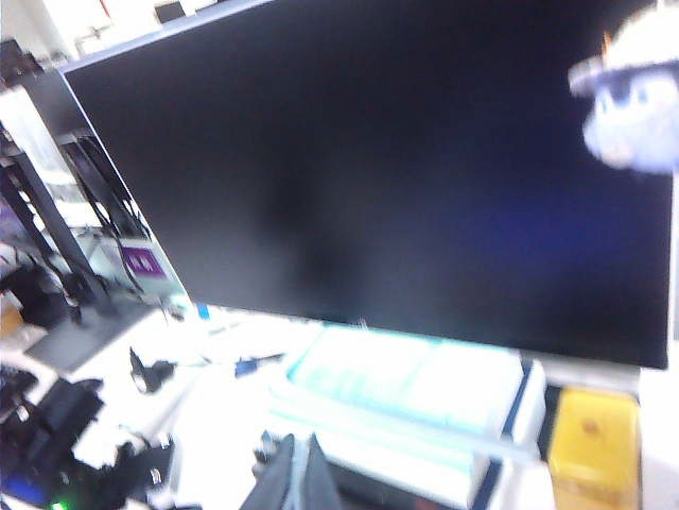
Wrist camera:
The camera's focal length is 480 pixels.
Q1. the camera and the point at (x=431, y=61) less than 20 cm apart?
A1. No

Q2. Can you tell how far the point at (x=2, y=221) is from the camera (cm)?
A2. 109.8

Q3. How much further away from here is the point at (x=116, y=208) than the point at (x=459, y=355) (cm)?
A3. 52.3

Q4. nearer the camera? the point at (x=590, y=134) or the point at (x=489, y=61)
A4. point at (x=590, y=134)

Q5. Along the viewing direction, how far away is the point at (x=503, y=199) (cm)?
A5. 33.1

